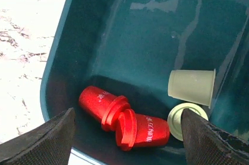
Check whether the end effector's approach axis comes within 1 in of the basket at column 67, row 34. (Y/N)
N.
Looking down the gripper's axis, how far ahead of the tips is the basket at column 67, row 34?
Around 2.9 in.
